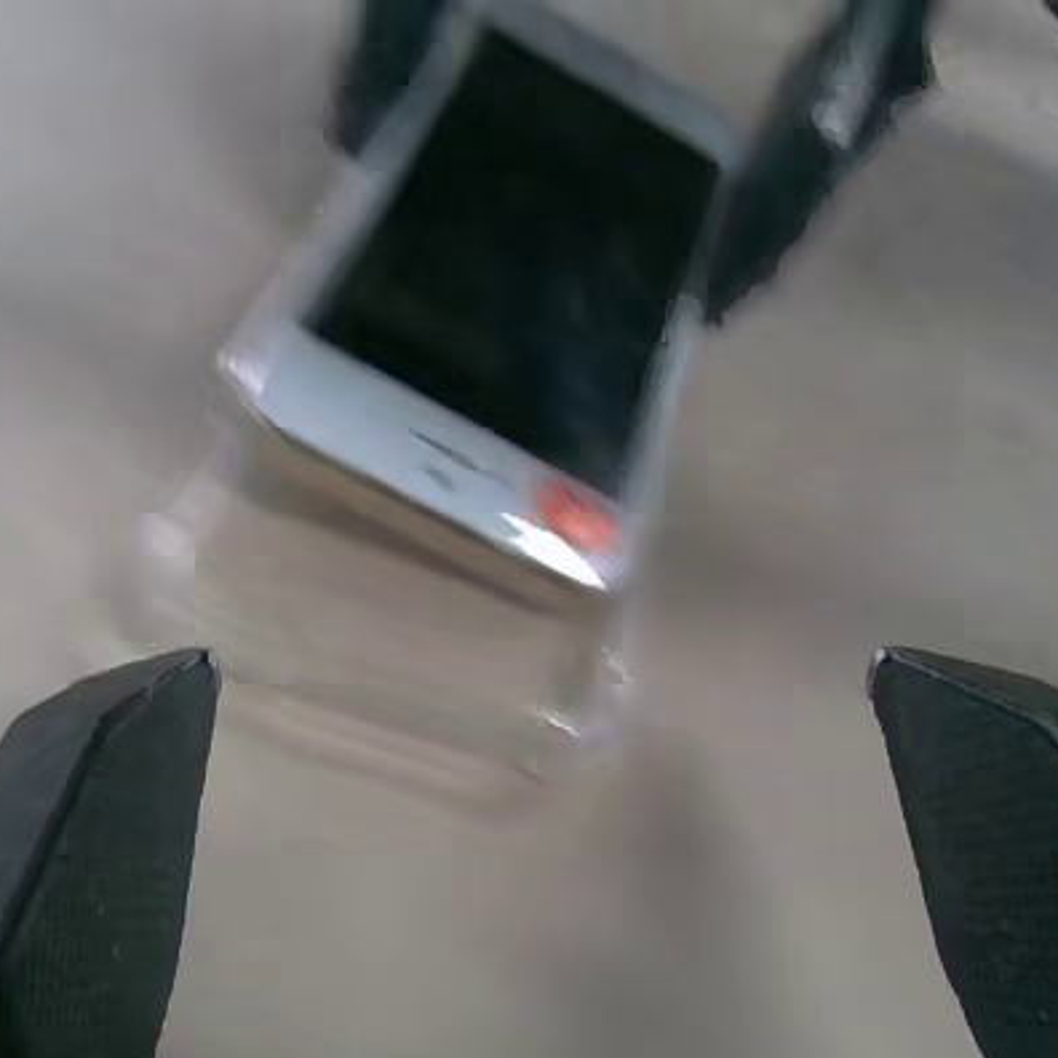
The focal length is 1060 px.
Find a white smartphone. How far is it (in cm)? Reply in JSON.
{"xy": [466, 354], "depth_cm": 14.1}
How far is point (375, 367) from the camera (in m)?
0.134
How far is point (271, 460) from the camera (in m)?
0.132
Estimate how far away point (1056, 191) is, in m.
0.237
